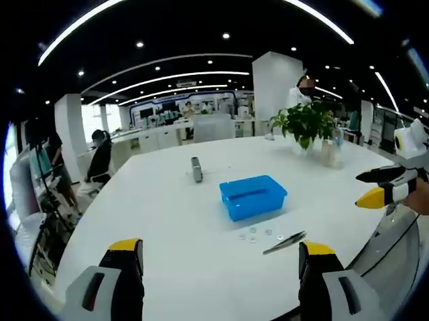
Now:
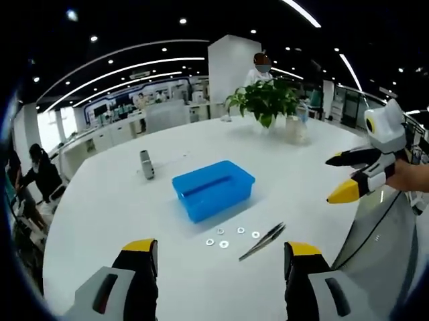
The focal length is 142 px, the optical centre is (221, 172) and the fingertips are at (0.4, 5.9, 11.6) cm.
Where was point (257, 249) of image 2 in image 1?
[278, 248]
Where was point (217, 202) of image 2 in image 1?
[254, 207]
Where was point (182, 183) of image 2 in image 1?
[227, 189]
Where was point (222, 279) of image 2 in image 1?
[247, 267]
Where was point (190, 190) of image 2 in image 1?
[233, 196]
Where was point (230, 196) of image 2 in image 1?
[265, 204]
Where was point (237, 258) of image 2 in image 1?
[262, 252]
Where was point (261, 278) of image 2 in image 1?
[278, 272]
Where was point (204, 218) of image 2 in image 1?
[241, 218]
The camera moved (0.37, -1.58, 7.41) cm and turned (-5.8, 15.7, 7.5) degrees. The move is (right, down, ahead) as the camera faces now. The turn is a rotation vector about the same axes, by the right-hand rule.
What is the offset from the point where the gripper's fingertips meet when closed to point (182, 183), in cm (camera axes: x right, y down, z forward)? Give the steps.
In image 1: (227, 189)
Lens distortion: small
With the camera's turn undone = (227, 189) rotated by (5.8, -15.7, -7.5) degrees = (189, 176)
Disparity in x = 189 - 182 = 7 px, too small to triangulate
Depth ≈ 35.1 cm
Right of the camera ≈ -10.0 cm
Down from the camera ≈ 2.7 cm
Offset = (right, down, depth) - fingertips = (-10.0, 2.7, 35.1) - (0.4, 5.9, 11.6) = (-10.4, -3.2, 23.5) cm
Is that point where the fingertips would close? no
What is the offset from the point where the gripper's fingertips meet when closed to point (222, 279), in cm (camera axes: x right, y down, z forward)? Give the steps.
In image 1: (247, 267)
Lens distortion: too large to triangulate
Depth ≈ 18.4 cm
Right of the camera ≈ 0.2 cm
Down from the camera ≈ 17.4 cm
Offset = (right, down, depth) - fingertips = (0.2, 17.4, 18.4) - (0.4, 5.9, 11.6) = (-0.2, 11.5, 6.8) cm
Is that point where the fingertips would close? no
